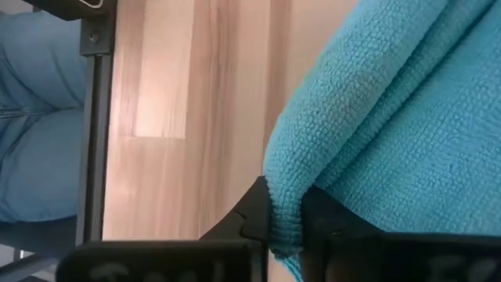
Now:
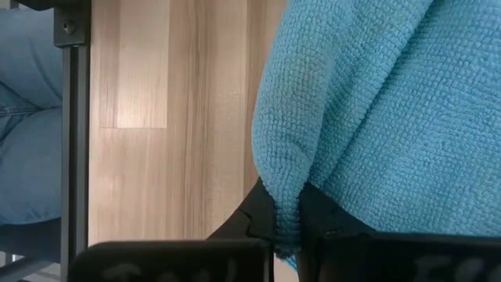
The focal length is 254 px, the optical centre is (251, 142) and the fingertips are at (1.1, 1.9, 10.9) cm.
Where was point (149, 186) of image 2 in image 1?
[165, 195]
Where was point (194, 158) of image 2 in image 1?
[211, 170]
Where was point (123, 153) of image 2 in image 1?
[140, 161]
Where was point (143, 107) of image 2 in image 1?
[163, 117]
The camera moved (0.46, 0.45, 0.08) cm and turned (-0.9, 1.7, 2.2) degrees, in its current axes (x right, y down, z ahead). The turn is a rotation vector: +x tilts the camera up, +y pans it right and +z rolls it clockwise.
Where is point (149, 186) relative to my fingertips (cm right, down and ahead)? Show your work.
Match in image 1: (165, 195)
Lens distortion: small
Corrected for the turn = (165, 195) rotated by (0.9, -1.7, -2.2) degrees = (159, 195)
Parallax in x = 159 − 149 = 10 px
Pixels from centre = 159 − 251 = -92 px
Depth = (focal length × move right − pixels from centre × move ahead) ÷ parallax = (254 × 0.46 − (-92) × 0.08) ÷ 10 = (116.84 − (-7.36)) ÷ 10 = 124.2 ÷ 10 = 12.4 cm
Right of the camera = (x − centre x) × depth ÷ focal length = (149 − 251) × 12.4 ÷ 254 = -5.0 cm
Down from the camera = (y − centre y) × depth ÷ focal length = (186 − 142) × 12.4 ÷ 254 = 2.1 cm
Offset = (right, down, depth) − fingertips = (-5.0, 2.1, 12.4) − (1.1, 1.9, 10.9) = (-6.1, 0.2, 1.5) cm
Between the fingers? no
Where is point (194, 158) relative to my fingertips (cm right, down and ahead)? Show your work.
Match in image 1: (211, 170)
Lens distortion: small
Corrected for the turn = (211, 170) rotated by (0.9, -1.7, -2.2) degrees = (204, 168)
Parallax in x = 204 − 194 = 10 px
Pixels from centre = 204 − 251 = -47 px
Depth = (focal length × move right − pixels from centre × move ahead) ÷ parallax = (254 × 0.46 − (-47) × 0.08) ÷ 10 = (116.84 − (-3.76)) ÷ 10 = 120.6 ÷ 10 = 12.1 cm
Right of the camera = (x − centre x) × depth ÷ focal length = (194 − 251) × 12.1 ÷ 254 = -2.7 cm
Down from the camera = (y − centre y) × depth ÷ focal length = (158 − 142) × 12.1 ÷ 254 = 0.8 cm
Offset = (right, down, depth) − fingertips = (-2.7, 0.8, 12.1) − (1.1, 1.9, 10.9) = (-3.8, -1.1, 1.2) cm
Between the fingers? maybe
